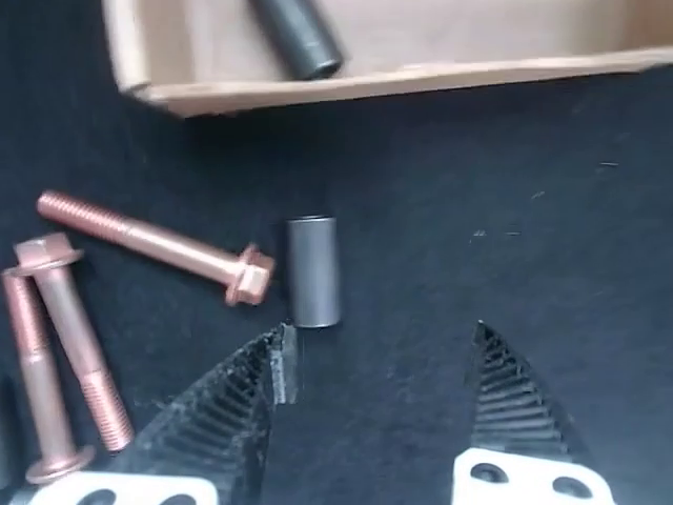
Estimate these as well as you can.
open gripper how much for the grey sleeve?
about 1.7 cm
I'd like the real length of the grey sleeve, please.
about 3.7 cm
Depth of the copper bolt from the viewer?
about 15.2 cm
